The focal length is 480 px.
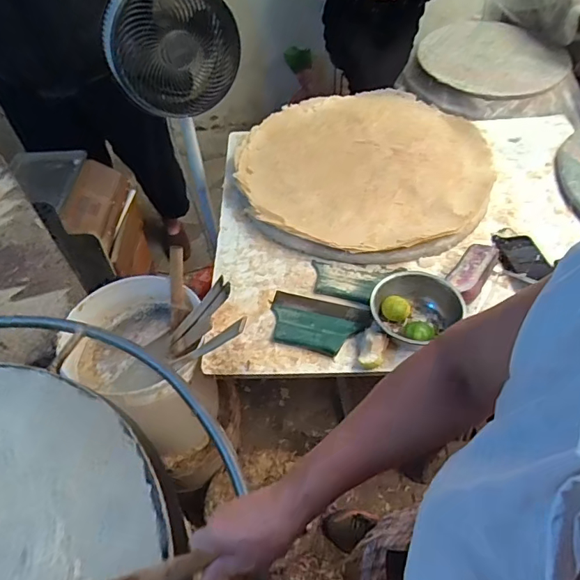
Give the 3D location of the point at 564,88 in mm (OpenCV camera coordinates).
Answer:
(1056, -777, 1826)

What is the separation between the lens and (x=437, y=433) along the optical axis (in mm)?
458

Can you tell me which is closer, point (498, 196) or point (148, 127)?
point (498, 196)

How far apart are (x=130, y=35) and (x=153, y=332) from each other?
0.628 m

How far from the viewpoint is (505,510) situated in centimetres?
26.0

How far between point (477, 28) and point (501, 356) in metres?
2.378

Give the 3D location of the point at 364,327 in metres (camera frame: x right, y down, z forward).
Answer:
(0.140, 0.071, 0.889)

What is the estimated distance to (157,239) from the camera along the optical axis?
79.38 inches

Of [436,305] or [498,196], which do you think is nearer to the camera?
[436,305]

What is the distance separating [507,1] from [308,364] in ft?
7.257

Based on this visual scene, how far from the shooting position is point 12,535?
20.72 inches

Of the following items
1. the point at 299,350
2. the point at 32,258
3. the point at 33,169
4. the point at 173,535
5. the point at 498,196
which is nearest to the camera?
the point at 173,535

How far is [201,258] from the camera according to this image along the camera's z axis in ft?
6.195

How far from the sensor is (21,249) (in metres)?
0.962

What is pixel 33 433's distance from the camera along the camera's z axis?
0.601m

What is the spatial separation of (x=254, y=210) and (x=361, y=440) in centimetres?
73.7

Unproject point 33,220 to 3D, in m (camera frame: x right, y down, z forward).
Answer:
(-0.516, -0.139, 0.953)

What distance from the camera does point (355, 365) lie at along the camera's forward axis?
0.860 m

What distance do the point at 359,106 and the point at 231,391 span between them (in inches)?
33.04

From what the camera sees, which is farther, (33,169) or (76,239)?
(33,169)

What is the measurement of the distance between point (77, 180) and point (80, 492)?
1.164 m

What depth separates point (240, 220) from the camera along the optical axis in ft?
3.701

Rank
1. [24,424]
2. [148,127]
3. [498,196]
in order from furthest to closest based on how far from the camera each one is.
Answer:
[148,127] > [498,196] > [24,424]
